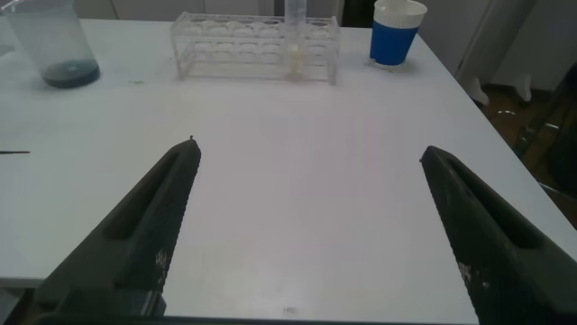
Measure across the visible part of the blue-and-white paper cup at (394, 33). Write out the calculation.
True size ≈ 6.4 cm
Opposite edges: (372, 31), (414, 36)
Size in the image = √((414 - 372)² + (36 - 31)²) = 42 px
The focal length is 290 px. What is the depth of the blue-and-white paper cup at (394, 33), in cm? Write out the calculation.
Distance = focal length × true size / size in the image = 290 × 6.4 / 42 = 44.2 cm
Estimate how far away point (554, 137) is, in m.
1.418
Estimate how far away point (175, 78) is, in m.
0.444
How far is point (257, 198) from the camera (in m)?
0.285
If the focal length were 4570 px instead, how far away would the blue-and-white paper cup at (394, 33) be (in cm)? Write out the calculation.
Distance = focal length × true size / size in the image = 4570 × 6.4 / 42 = 696.4 cm
